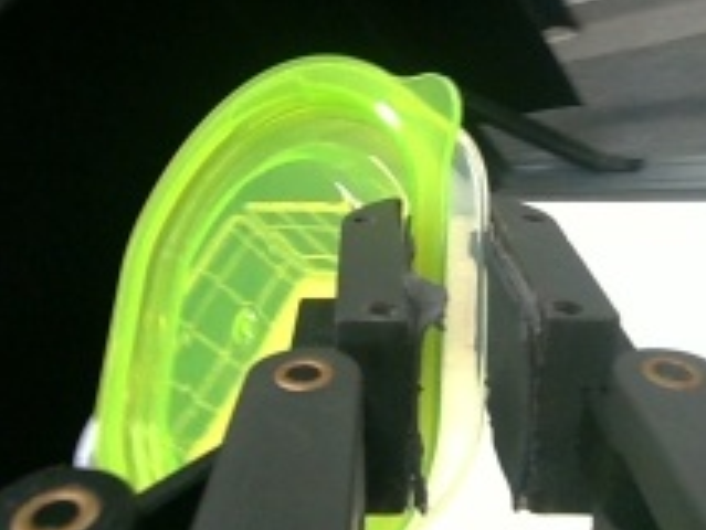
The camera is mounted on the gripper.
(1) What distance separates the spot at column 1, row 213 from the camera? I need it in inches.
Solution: 41.1 inches.
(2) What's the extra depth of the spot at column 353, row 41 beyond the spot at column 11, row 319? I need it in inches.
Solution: 12.2 inches.
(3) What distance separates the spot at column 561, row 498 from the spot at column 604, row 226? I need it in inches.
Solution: 4.6 inches.
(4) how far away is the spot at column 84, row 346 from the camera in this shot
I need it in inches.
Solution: 44.8 inches.
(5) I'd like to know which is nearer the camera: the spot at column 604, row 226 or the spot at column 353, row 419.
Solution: The spot at column 353, row 419.
